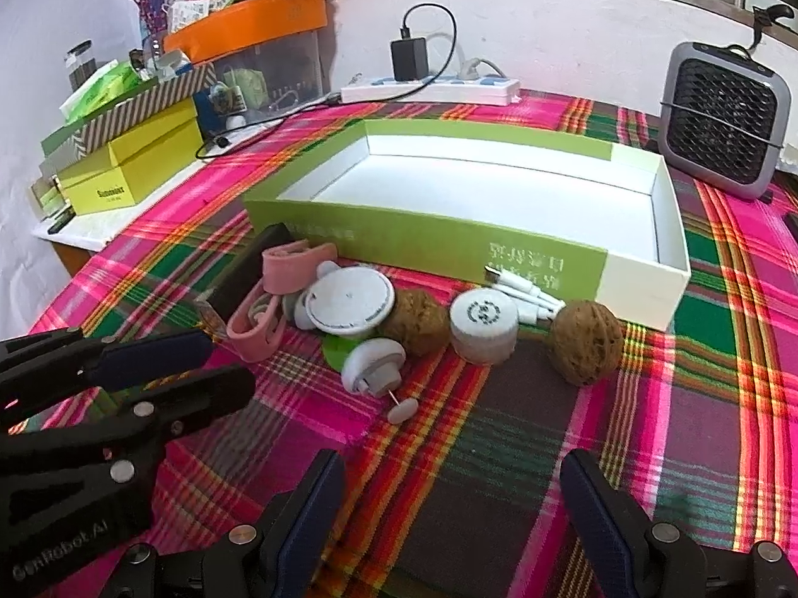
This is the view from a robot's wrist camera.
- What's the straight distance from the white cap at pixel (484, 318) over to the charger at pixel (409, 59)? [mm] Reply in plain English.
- Straight-line distance, the white cap at pixel (484, 318) to the charger at pixel (409, 59): 485 mm.
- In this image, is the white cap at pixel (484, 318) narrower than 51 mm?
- yes
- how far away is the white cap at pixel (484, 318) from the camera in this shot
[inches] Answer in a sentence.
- The distance between the lens and the white cap at pixel (484, 318) is 5.9 in.
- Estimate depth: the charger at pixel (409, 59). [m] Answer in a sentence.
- The charger at pixel (409, 59) appears at a camera distance of 0.419 m.
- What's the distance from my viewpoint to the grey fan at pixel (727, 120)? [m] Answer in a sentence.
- Relative to the camera, the grey fan at pixel (727, 120) sits at a depth of 0.221 m.
